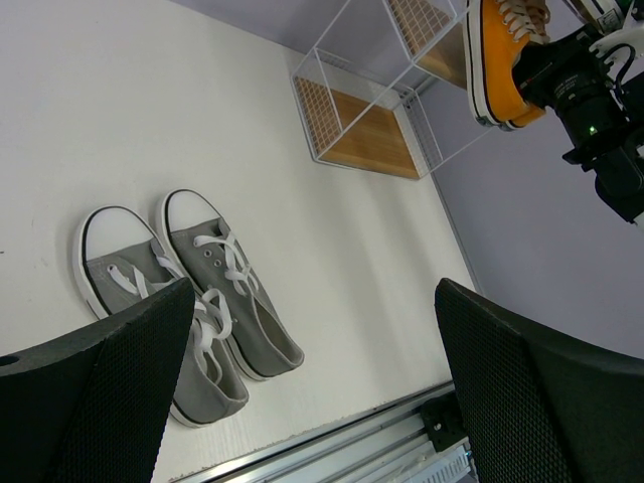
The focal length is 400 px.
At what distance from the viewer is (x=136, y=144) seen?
501 mm

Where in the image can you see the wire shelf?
[367, 136]

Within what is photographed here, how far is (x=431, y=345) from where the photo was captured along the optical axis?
0.688 metres

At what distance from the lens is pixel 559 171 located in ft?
2.698

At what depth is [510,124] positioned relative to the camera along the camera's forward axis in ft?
1.821

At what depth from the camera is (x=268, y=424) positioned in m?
0.454

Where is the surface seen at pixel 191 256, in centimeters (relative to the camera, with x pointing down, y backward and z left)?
(1.4, -43.8, 14.6)

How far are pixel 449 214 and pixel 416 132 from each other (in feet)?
0.767

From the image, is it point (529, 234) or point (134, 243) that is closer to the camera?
point (134, 243)

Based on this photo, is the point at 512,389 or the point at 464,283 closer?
the point at 512,389

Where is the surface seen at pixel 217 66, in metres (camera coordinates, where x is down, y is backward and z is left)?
(-0.295, -0.654, 0.175)

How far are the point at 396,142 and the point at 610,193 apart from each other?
49.8cm

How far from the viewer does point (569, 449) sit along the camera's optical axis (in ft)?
0.240

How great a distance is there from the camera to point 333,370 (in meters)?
0.541

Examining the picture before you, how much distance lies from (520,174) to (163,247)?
783 mm

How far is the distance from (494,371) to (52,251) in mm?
432

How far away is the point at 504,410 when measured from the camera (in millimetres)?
97

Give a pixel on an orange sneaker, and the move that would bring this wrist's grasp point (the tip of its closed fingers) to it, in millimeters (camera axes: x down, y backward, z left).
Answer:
(495,60), offset (-266, -380, -237)

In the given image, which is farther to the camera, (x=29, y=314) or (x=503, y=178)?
(x=503, y=178)
